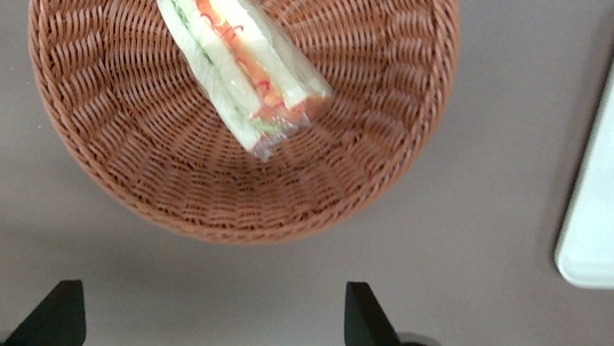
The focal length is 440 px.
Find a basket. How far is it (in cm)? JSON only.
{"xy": [112, 152], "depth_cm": 35.1}
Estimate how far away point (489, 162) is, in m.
0.382
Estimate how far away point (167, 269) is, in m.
0.434
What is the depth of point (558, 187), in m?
0.387
